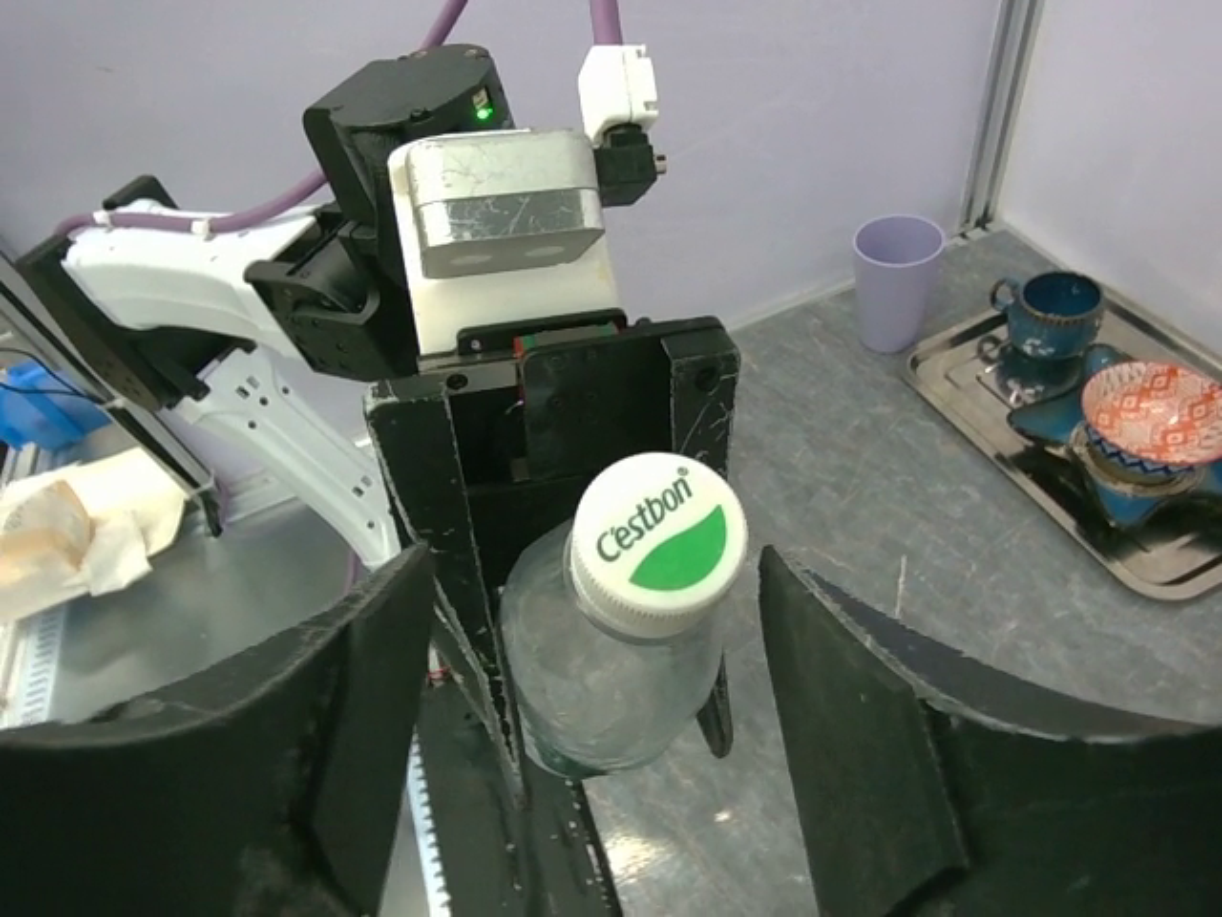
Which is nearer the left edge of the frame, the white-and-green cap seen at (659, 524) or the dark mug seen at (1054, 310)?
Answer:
the white-and-green cap
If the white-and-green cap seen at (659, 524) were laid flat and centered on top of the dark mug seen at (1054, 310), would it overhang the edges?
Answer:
no
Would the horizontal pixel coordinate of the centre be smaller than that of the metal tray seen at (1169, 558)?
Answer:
yes
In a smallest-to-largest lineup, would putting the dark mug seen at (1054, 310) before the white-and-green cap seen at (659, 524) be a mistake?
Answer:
yes
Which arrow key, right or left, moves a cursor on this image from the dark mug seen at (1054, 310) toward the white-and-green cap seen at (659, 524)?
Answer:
left
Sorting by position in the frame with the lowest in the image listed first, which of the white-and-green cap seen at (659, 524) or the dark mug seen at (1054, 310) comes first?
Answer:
the white-and-green cap
